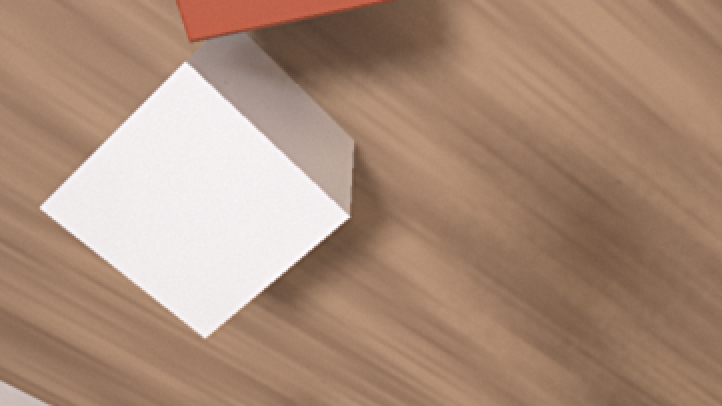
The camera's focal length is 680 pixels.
depth reading for the cube located at (213,185): 133 millimeters
depth reading for the spot at pixel (615,373): 206 millimeters
depth reading for the spot at pixel (531,91): 167 millimeters
depth reading for the spot at pixel (531,395): 210 millimeters
depth reading for the spot at pixel (27,3): 160 millimeters
